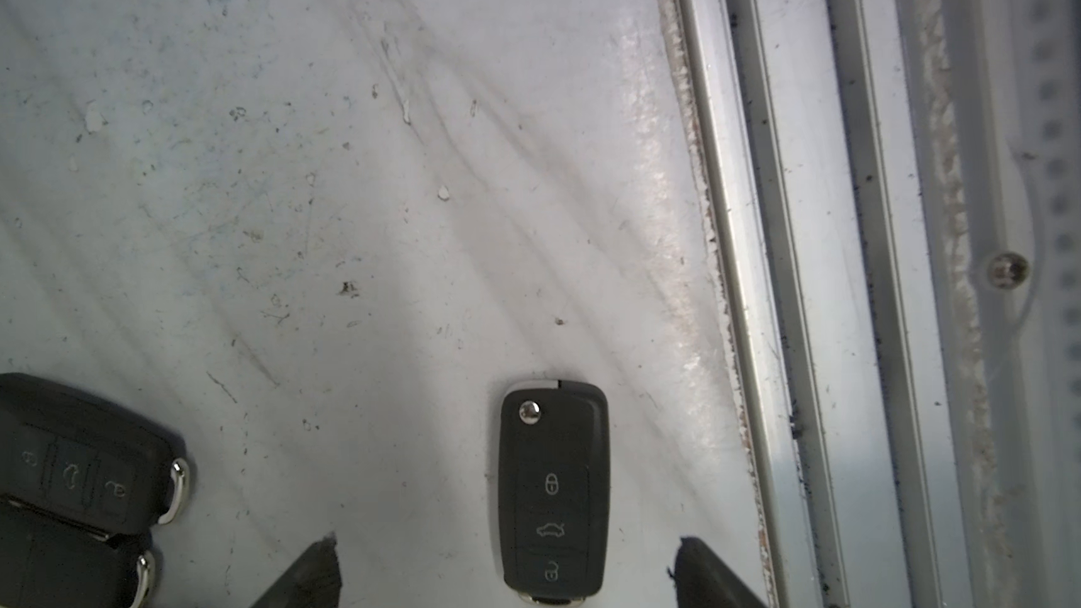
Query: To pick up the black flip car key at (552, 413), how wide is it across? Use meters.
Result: Around 0.032 m, I'd say.
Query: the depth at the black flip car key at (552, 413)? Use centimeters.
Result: 12.1 cm.
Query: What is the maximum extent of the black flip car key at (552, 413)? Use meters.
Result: I'd guess 0.067 m.
